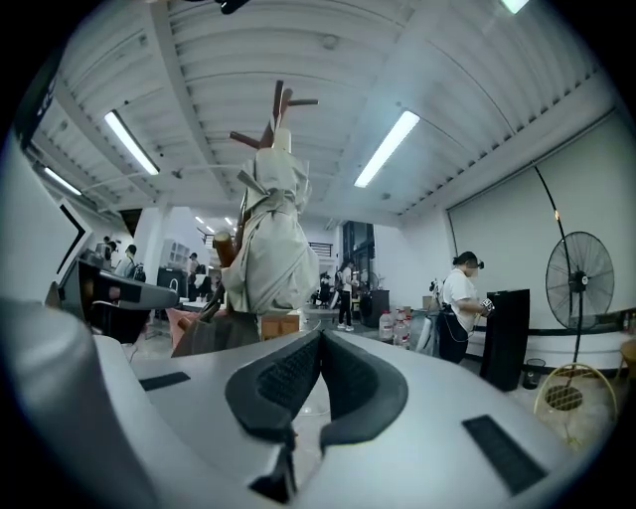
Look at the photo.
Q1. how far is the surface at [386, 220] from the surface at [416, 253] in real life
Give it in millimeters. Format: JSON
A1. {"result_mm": 1103}

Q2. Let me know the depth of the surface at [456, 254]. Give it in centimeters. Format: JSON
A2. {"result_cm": 228.2}

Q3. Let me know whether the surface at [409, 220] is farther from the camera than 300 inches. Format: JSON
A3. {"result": false}

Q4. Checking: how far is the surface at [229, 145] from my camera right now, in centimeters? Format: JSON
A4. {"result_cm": 176.1}

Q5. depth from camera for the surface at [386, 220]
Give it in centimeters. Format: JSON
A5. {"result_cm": 355.8}

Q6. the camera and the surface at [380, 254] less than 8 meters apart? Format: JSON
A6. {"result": true}

